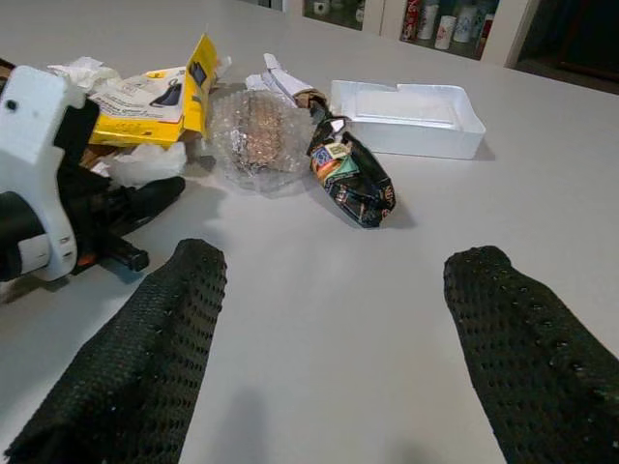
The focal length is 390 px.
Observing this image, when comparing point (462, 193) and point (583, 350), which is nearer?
point (583, 350)

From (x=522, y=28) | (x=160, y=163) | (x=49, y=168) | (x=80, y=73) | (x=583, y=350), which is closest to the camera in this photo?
(x=583, y=350)

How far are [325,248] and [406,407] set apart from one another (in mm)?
118

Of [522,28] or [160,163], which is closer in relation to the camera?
[160,163]

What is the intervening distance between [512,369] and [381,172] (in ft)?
0.71

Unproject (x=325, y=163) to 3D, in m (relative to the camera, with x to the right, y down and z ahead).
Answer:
(0.014, -0.052, 0.315)

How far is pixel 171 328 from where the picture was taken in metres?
0.07

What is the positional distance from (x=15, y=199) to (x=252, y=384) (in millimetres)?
155

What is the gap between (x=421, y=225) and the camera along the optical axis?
0.30 m

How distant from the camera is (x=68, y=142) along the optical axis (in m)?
0.20

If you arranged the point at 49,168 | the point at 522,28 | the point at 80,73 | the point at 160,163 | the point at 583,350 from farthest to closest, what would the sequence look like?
the point at 522,28 > the point at 80,73 > the point at 160,163 > the point at 49,168 > the point at 583,350

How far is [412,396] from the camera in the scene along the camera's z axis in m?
0.20

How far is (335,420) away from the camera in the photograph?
0.19m

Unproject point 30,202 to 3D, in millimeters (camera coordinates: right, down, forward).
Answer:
(-144, -14, 202)

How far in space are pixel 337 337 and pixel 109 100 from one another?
318 millimetres

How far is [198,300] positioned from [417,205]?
264 mm

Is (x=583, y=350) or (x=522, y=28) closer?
(x=583, y=350)

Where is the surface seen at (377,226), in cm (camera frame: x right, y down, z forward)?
(5.3, -0.2, 29.5)

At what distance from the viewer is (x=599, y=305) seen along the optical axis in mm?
241

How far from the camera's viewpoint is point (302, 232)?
28.8cm

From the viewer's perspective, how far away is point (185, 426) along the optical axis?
74 mm

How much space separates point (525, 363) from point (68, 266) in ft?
0.76

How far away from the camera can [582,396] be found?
0.06 meters
